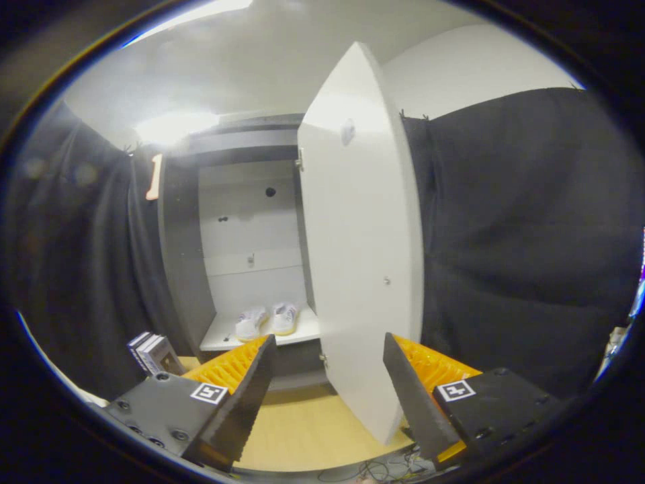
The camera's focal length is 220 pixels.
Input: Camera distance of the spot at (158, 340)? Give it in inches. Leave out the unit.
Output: 21.4
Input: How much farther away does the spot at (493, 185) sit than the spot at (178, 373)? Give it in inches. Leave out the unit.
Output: 4.7
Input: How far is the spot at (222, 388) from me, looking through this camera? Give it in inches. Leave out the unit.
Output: 2.6
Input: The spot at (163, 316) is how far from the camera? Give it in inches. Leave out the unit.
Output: 31.5
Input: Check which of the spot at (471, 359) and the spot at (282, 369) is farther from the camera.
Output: spot at (471, 359)
